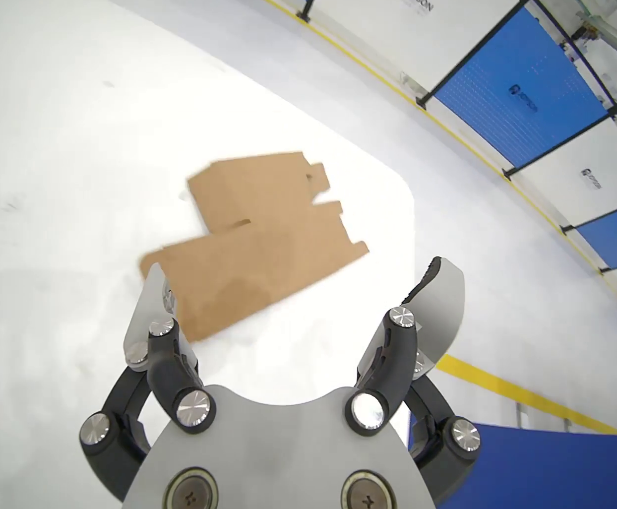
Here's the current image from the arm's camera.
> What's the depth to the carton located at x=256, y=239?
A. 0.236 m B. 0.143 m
A. 0.236 m
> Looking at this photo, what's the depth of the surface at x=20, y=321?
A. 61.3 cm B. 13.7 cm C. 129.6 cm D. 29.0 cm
B. 13.7 cm
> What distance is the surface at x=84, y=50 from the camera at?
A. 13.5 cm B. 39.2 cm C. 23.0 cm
C. 23.0 cm
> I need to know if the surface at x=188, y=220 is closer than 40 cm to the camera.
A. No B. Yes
B. Yes
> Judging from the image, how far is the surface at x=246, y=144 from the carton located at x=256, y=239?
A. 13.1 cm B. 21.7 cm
A. 13.1 cm
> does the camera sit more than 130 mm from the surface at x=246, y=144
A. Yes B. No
A. Yes
